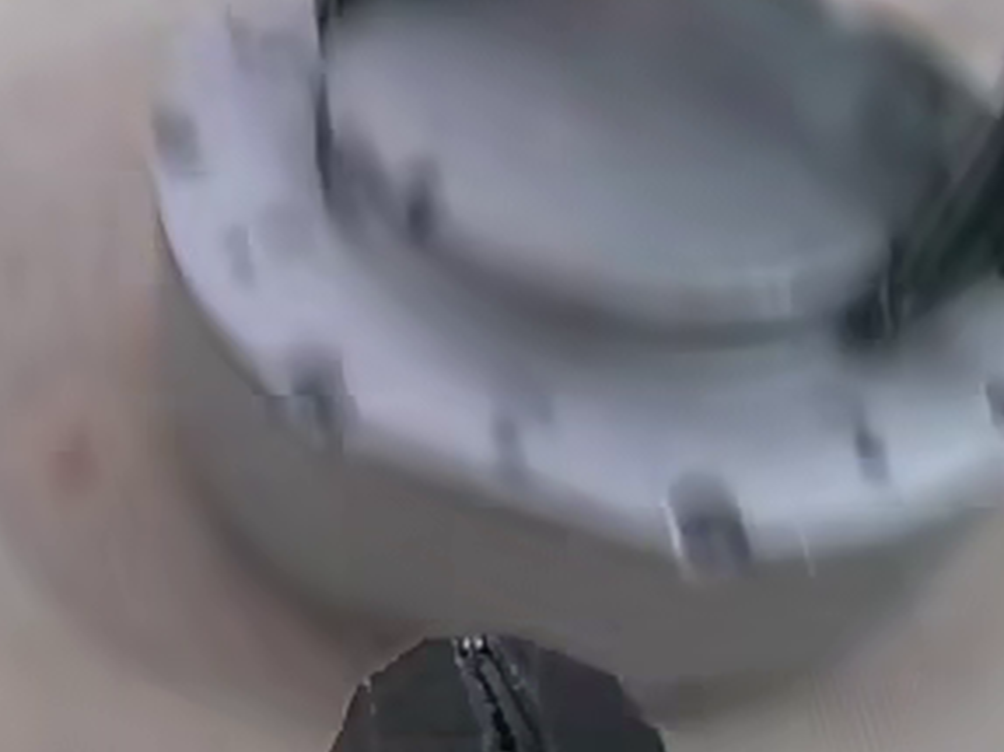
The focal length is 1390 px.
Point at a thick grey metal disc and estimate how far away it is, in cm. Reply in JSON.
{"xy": [666, 145], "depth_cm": 14.1}
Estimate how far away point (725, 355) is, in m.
0.132
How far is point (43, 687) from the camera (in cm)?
14.3
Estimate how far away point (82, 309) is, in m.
0.176
